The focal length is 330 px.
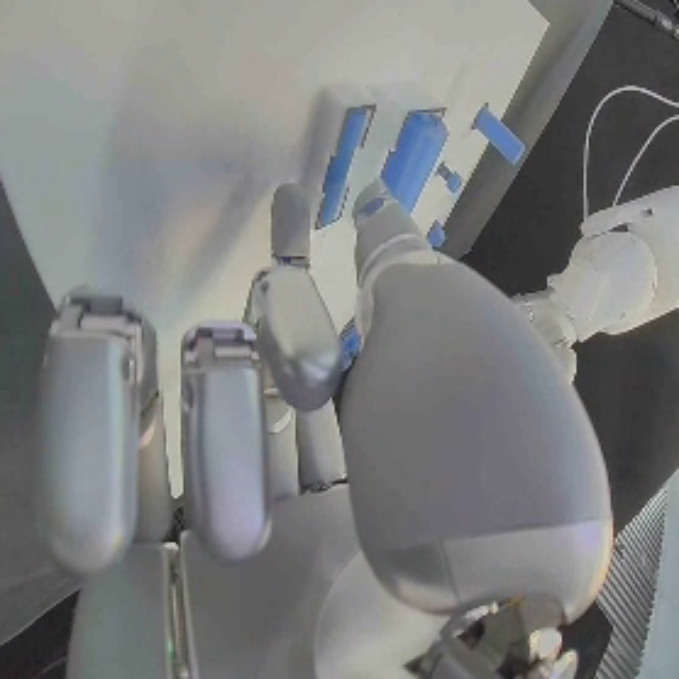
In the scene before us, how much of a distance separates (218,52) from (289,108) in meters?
0.036

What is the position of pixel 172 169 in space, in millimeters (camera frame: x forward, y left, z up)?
(90, 53, 42)

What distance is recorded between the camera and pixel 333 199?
146 mm

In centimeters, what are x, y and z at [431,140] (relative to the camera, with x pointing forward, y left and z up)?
(13.7, -4.2, 7.3)

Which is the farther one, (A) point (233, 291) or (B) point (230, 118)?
(A) point (233, 291)

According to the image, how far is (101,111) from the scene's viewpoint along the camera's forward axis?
0.203ft

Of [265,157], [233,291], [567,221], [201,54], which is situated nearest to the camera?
[201,54]

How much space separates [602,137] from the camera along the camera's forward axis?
476 mm

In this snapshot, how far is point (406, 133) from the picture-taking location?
5.33 inches

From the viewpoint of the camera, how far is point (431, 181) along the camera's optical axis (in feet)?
0.795

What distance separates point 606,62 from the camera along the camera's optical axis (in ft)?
1.356

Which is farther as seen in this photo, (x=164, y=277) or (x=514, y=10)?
(x=514, y=10)

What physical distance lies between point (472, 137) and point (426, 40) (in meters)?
0.149

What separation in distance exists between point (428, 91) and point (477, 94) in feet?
0.254

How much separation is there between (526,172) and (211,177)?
27.76 inches

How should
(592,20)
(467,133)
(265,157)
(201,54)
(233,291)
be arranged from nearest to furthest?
(201,54), (265,157), (233,291), (467,133), (592,20)

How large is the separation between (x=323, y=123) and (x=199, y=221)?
59 millimetres

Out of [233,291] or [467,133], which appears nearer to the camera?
[233,291]

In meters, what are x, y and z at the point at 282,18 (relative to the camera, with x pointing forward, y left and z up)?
(0.079, 0.018, 0.077)

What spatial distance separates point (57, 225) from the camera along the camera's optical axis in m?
0.071

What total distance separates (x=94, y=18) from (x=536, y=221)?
30.56 inches

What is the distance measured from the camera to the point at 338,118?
4.81 inches

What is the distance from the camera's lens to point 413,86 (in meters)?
0.148
